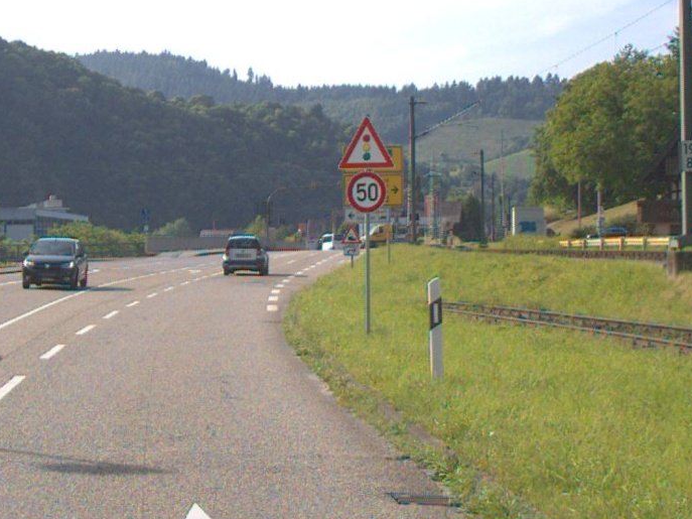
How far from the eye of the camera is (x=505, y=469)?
1019cm

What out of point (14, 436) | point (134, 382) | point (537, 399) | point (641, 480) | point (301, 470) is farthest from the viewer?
point (134, 382)

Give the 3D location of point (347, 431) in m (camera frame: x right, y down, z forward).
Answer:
(0.00, 1.30, 12.95)

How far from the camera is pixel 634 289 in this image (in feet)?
111

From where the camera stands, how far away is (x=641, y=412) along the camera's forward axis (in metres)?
12.9

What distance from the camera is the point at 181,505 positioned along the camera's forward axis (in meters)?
9.07

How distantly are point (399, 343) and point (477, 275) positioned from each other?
25207 millimetres

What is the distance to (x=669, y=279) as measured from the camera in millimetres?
33124

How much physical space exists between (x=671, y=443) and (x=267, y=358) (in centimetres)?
1103

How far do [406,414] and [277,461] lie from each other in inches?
103

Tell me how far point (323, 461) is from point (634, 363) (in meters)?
6.54

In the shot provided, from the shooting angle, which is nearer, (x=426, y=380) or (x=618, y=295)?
(x=426, y=380)

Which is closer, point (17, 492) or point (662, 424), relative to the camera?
point (17, 492)

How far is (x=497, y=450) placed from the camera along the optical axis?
35.5 ft

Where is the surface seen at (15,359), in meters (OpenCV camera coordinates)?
(-3.98, 1.15, 19.36)

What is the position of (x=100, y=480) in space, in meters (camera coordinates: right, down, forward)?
(-1.51, 1.30, 9.90)

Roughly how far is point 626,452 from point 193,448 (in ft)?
10.8

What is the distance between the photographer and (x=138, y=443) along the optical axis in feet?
38.0

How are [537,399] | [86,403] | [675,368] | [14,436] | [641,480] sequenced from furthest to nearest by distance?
[675,368]
[86,403]
[537,399]
[14,436]
[641,480]

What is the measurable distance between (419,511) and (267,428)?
369 cm

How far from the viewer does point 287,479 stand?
10344 millimetres

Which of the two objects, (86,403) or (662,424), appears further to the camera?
(86,403)

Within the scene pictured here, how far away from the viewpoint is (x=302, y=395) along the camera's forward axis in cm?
1569
